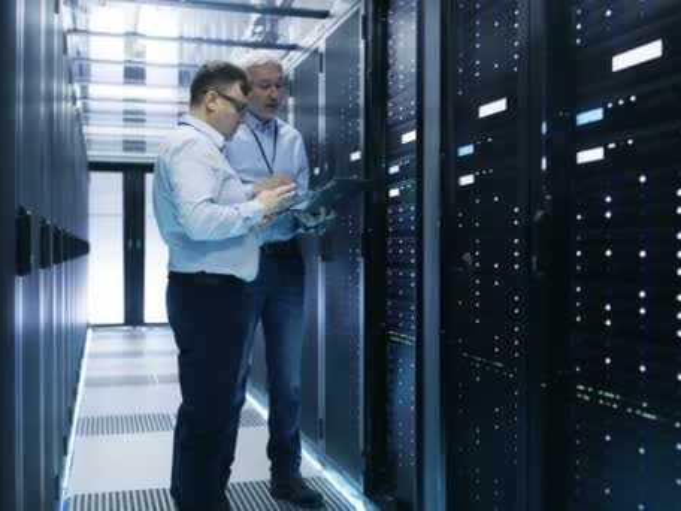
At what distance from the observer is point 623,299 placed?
4.42ft

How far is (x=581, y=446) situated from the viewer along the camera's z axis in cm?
151

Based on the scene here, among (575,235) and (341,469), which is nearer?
(575,235)

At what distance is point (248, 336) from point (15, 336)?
143 centimetres

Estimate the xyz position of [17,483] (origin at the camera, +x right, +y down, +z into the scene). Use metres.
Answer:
(-0.51, 0.36, 1.23)

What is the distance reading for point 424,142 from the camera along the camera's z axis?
2290mm

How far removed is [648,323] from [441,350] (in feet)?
3.04

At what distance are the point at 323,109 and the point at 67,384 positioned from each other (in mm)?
1759

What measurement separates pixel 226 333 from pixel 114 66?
126 inches

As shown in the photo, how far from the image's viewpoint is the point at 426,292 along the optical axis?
2.30 meters

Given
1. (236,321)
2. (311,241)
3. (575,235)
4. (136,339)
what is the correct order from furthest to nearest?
1. (136,339)
2. (311,241)
3. (236,321)
4. (575,235)

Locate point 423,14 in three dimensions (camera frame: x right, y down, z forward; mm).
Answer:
(247, -719, 2282)

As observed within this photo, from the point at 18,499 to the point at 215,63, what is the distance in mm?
1590

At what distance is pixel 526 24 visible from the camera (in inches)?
65.8

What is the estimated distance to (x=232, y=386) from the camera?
2486 mm

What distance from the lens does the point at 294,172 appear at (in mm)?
3151

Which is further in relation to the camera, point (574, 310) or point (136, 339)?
point (136, 339)

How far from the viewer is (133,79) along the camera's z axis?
552cm

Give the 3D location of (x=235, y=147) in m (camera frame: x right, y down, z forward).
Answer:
(-0.41, -0.42, 3.03)

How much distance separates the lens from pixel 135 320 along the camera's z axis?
35.6ft

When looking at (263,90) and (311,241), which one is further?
(311,241)

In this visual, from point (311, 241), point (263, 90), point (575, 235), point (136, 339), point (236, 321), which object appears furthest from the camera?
point (136, 339)

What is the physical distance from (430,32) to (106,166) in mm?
9141
